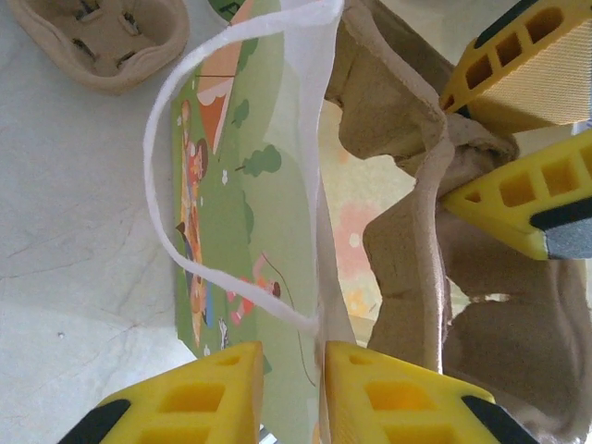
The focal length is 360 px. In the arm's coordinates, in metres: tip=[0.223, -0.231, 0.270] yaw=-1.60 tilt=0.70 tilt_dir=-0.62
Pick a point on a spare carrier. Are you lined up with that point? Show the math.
Spare carrier: pixel (102, 42)
Spot straight below the gripper: (175, 294)
Offset right in the image ≈ -0.063 m
Offset up in the image ≈ 0.207 m
Image right, in the arm's axes = (cos(yaw), sin(yaw)) = (cos(-1.60), sin(-1.60)) = (-0.029, -1.000)
Image up, in the arm's axes = (-sin(yaw), cos(yaw)) = (1.000, -0.029)
Move = offset right × image right + offset up × image up = -0.063 × (-0.029, -1.000) + 0.207 × (1.000, -0.029) = (0.209, 0.057) m
Goal = tip + move = (0.223, -0.231) + (0.209, 0.057) = (0.432, -0.174) m
Distance to move = √(0.209² + 0.057²) = 0.217 m
Lined up (within 0.02 m)? 0.217 ≥ 0.02, so no
